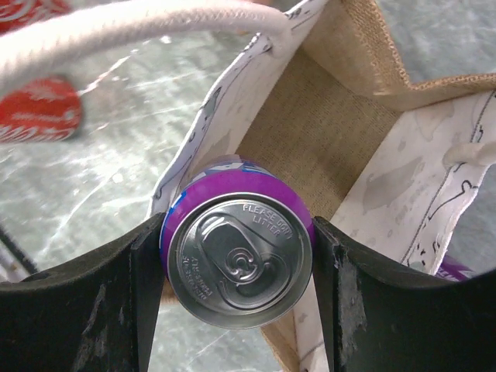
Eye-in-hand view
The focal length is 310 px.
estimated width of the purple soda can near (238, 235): 6 cm
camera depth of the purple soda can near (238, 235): 11 cm
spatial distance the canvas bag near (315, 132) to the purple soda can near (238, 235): 20 cm
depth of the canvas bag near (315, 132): 29 cm
